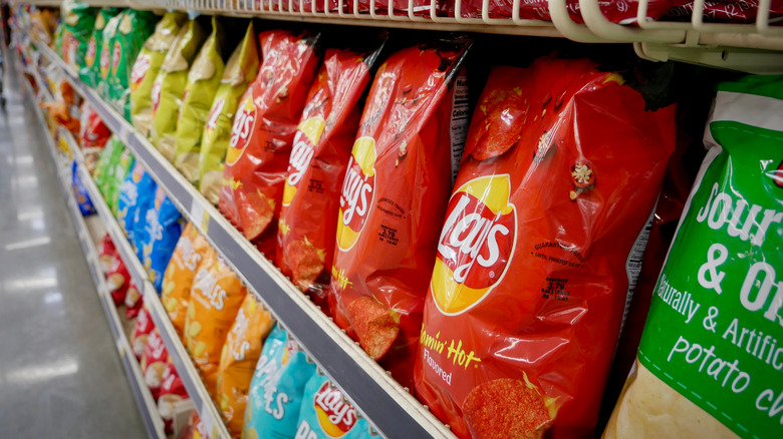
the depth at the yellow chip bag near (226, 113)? 1.044 m
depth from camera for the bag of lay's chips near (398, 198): 0.685 m
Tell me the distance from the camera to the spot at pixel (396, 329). 0.712 m
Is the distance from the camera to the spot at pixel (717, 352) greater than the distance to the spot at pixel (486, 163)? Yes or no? no
